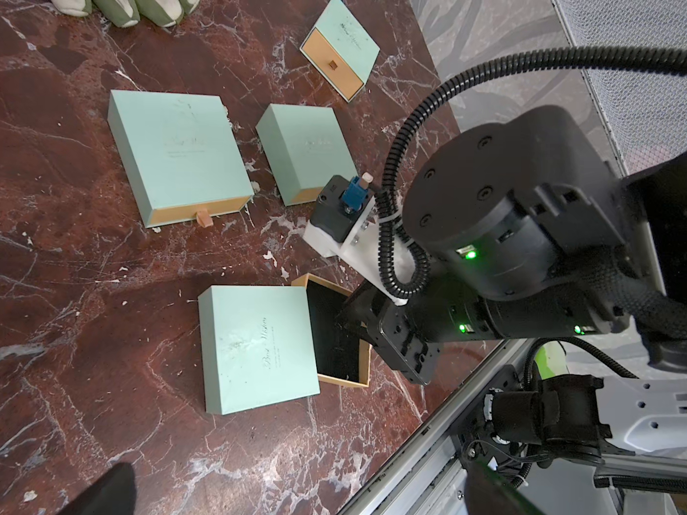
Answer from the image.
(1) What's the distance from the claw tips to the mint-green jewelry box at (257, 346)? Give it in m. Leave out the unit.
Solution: 0.178
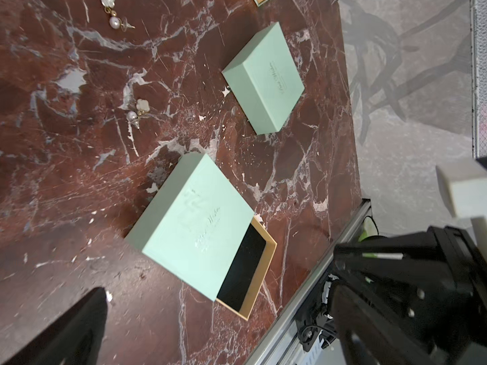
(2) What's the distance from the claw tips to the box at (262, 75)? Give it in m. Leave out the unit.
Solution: 0.231
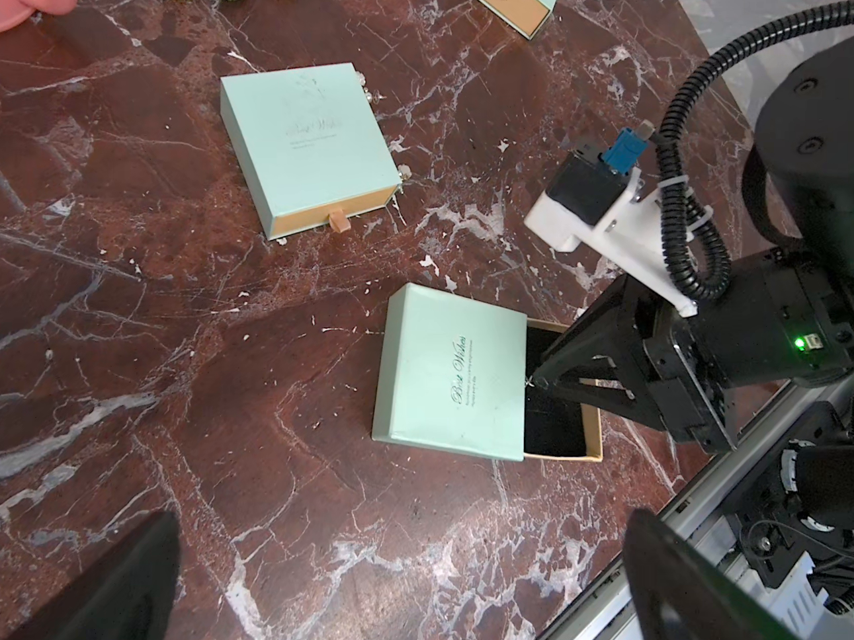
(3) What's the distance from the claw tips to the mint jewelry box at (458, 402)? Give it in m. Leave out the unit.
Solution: 0.184
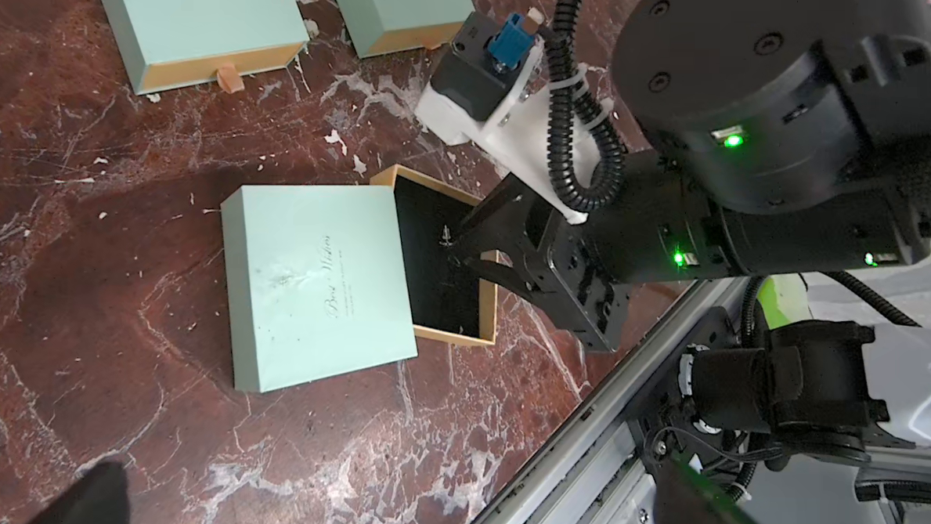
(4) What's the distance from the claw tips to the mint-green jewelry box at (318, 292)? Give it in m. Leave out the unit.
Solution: 0.176
